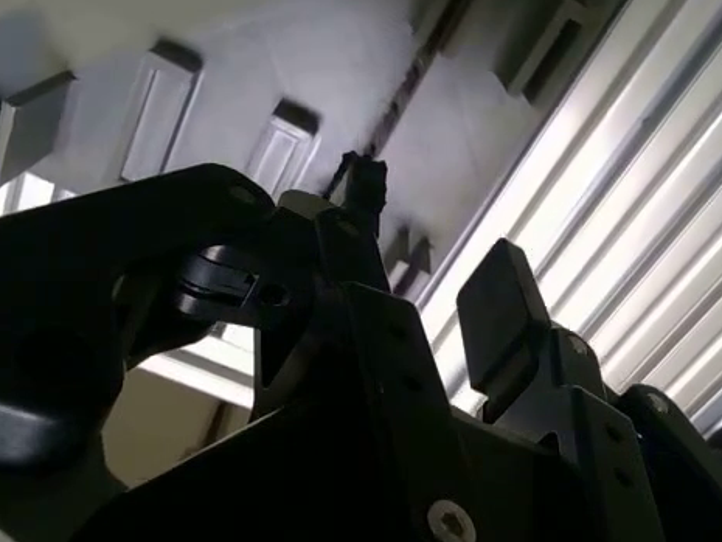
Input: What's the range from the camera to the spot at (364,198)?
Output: Close to 131 millimeters.
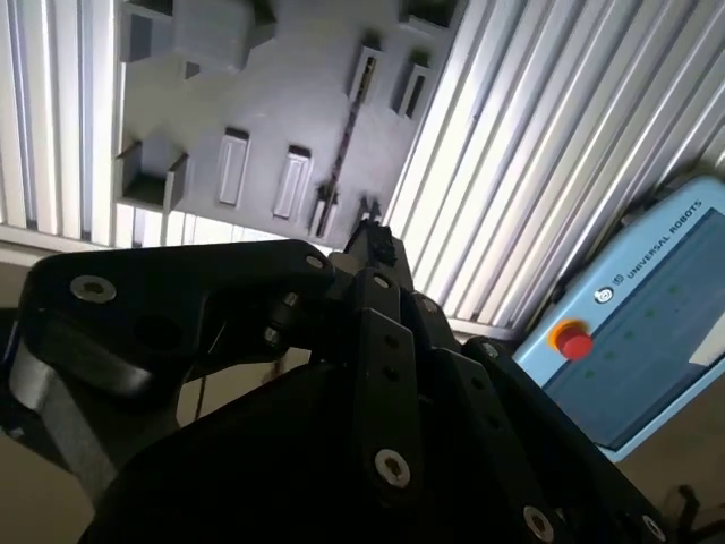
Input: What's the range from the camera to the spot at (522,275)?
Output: Close to 424 millimeters.
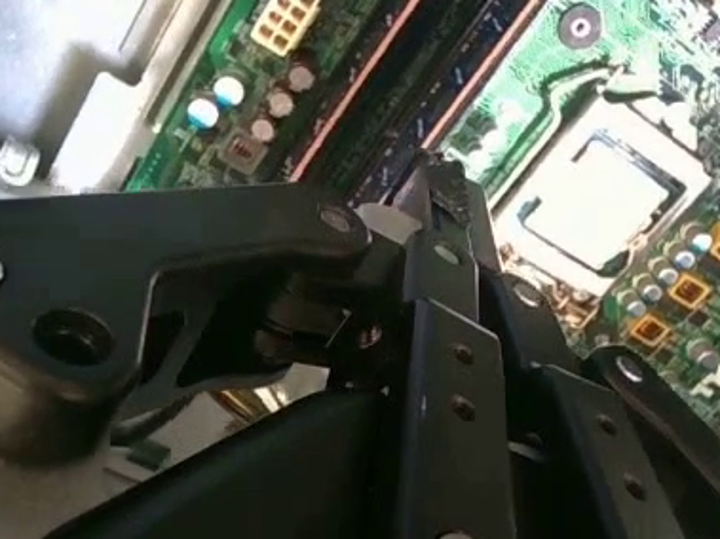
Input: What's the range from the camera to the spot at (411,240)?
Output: Close to 125 millimeters.
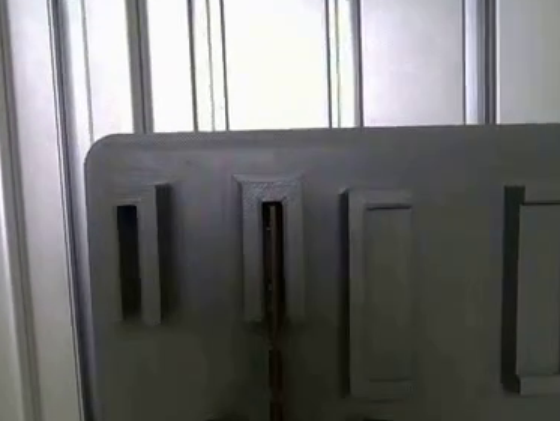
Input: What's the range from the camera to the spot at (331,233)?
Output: Close to 167 millimeters.
